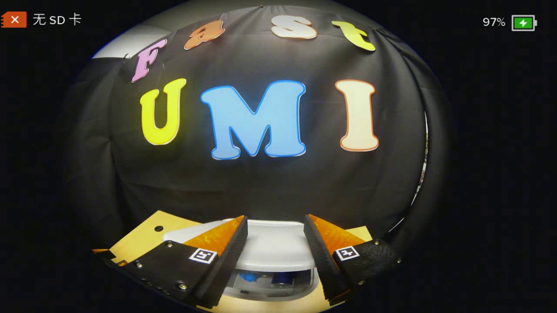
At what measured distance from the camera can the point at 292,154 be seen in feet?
1.51

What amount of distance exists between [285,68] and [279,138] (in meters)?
0.27

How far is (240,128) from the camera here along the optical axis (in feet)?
1.40

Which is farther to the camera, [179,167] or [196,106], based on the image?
[179,167]

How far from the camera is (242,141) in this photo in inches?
17.48

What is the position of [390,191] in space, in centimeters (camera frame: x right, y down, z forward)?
(50.9, 15.7, 45.5)

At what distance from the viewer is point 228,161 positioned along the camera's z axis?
0.47 meters

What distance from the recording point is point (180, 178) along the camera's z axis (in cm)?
49.1

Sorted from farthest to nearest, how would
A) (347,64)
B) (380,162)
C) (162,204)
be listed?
1. (162,204)
2. (380,162)
3. (347,64)

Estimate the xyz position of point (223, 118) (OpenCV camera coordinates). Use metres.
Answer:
(-0.175, -0.155, 0.413)

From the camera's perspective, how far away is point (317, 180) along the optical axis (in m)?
0.49

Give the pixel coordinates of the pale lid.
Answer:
[274,248]

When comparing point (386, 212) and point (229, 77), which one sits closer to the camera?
point (229, 77)

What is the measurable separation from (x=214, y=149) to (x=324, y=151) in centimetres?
38.2

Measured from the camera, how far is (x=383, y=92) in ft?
1.18

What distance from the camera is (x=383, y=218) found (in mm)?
482

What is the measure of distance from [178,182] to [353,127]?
748 mm

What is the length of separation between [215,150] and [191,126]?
14.0 cm
